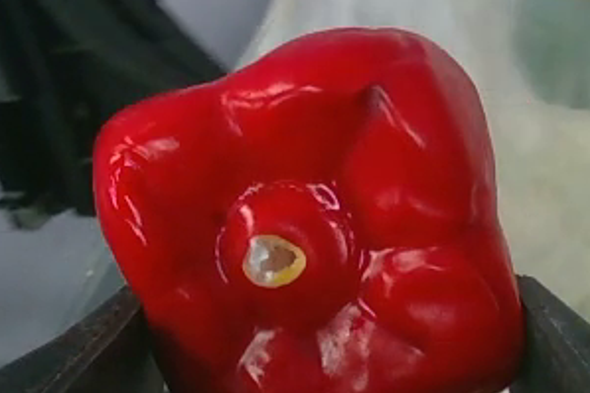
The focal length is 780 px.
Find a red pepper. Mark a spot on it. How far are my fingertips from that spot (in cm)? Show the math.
Where the fingertips would meet: pixel (342, 290), depth ≈ 14.9 cm
Red pepper: pixel (296, 208), depth ≈ 12.1 cm
Forward = object depth − fingertip depth = 12.1 − 14.9 = -2.8 cm
Right of the fingertips ≈ -0.6 cm
Down from the fingertips ≈ -1.6 cm
Straight-line distance = √(forward² + right² + down²) = √((-2.8)² + (-0.6)² + (-1.6)²) = 3.3 cm
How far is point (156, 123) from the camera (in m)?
0.121
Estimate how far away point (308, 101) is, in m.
0.120
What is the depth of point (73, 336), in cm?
10.9
